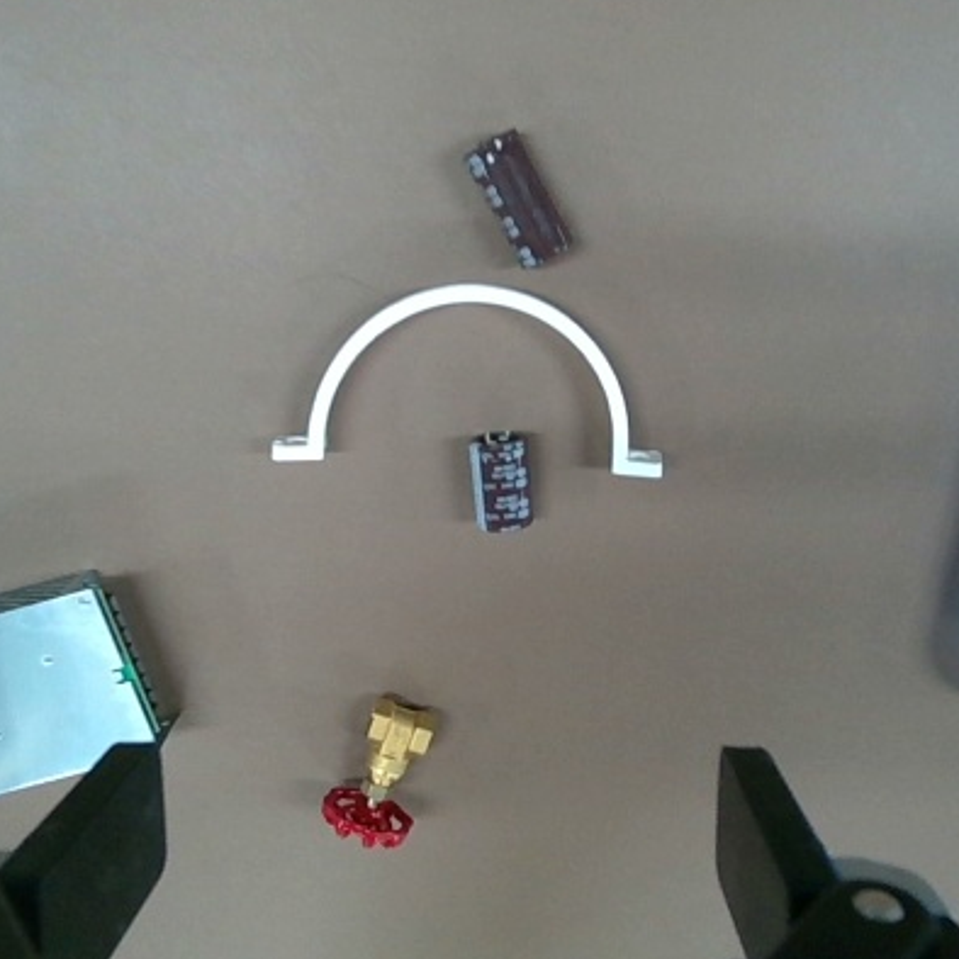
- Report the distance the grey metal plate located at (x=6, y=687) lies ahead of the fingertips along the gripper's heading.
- roughly 31 centimeters
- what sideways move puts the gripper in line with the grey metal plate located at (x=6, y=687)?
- left: 25 centimeters
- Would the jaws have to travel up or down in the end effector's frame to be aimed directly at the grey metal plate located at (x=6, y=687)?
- down
